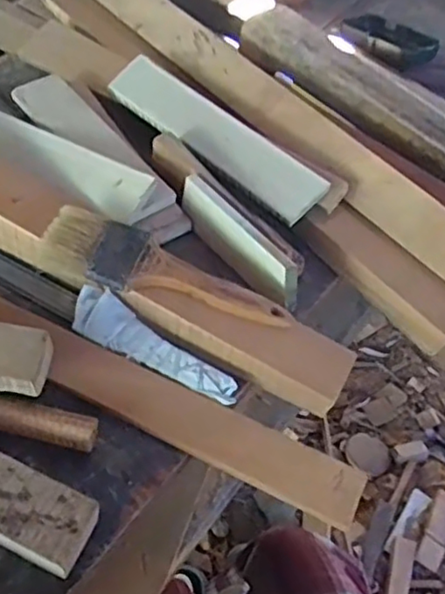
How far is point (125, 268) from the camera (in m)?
0.461
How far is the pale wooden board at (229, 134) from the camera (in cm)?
56.1
